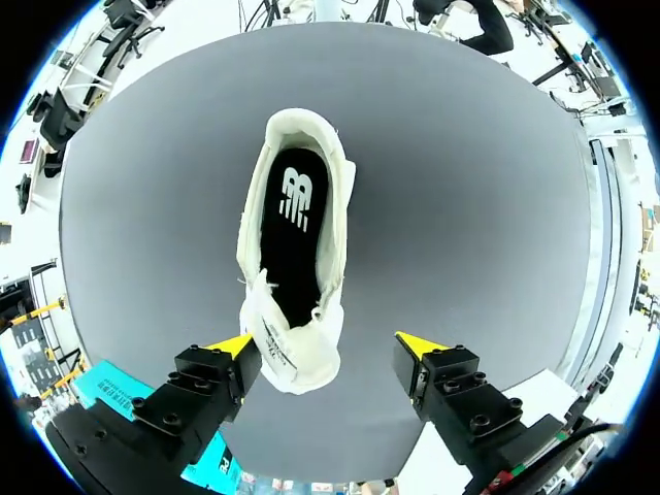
Relative to the camera, the black insole at (296, 196) sits at a depth of 0.20 meters.
The camera is separated from the point at (474, 329) by 0.26 meters.
The camera is separated from the dark tabletop at (474, 206) by 0.24 meters.
